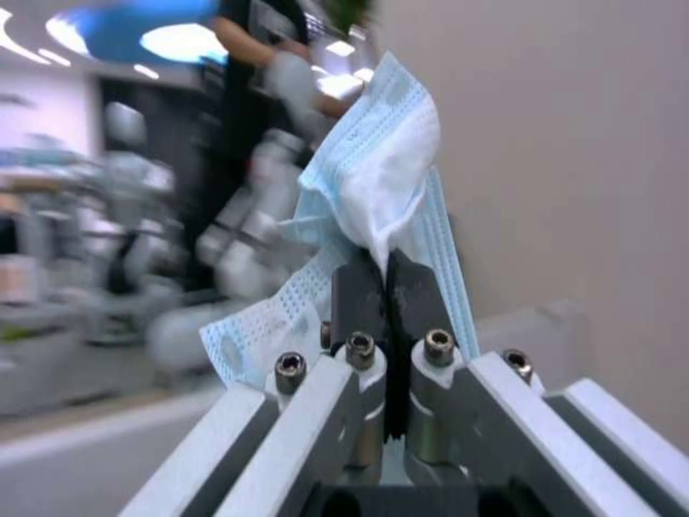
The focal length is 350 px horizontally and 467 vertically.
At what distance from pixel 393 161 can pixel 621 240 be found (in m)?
1.176

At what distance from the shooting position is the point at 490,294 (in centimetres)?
142.9

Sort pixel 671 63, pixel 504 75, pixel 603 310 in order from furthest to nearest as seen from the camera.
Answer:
1. pixel 504 75
2. pixel 603 310
3. pixel 671 63

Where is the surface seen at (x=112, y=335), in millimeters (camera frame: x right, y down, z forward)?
(-1422, 353, 2125)

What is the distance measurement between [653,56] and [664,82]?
2.38 inches

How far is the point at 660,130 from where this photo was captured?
3.001ft

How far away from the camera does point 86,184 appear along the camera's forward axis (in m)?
2.156

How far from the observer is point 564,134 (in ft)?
3.700

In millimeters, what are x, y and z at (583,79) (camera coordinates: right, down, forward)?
(727, -410, 1063)

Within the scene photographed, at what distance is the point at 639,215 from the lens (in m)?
0.966

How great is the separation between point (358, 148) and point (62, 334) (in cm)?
293.1

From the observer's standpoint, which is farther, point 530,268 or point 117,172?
point 117,172

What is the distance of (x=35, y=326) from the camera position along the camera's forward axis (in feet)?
7.793

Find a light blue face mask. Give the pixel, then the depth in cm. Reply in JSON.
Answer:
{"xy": [380, 165], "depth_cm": 12.6}

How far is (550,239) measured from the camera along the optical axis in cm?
119.3

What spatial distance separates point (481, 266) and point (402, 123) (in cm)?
143.5

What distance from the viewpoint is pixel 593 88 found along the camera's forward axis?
1.042 m

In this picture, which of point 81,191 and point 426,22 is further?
point 81,191
